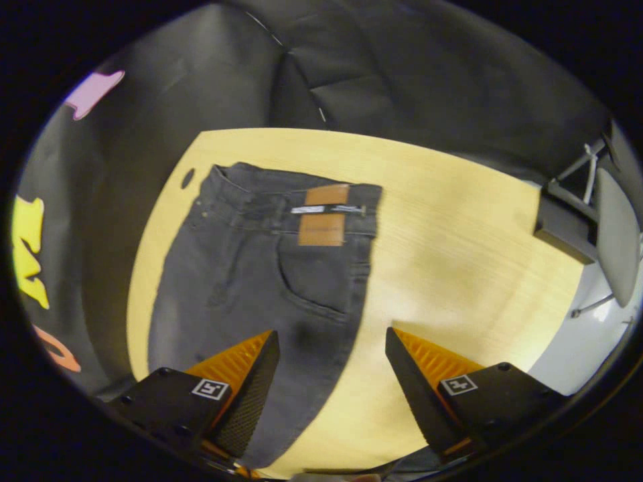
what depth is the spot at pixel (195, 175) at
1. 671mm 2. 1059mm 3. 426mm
3.
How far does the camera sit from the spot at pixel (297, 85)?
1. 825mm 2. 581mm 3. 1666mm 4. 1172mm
2.
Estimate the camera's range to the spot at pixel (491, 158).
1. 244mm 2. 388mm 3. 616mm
3.
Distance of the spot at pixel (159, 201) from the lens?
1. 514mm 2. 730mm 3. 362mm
1.
